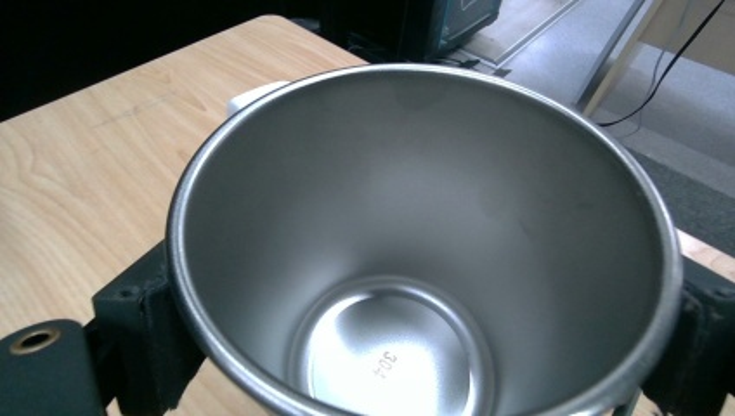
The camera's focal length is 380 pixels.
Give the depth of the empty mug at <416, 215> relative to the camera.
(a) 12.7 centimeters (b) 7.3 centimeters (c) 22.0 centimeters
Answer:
a
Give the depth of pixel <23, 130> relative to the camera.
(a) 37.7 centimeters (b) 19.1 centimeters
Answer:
a
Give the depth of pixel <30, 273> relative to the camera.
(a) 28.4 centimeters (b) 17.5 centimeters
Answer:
a
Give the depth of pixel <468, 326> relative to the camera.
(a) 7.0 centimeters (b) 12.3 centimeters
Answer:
b
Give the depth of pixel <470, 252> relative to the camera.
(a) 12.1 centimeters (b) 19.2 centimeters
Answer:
a
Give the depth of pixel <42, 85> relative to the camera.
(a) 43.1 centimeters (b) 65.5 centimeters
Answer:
b
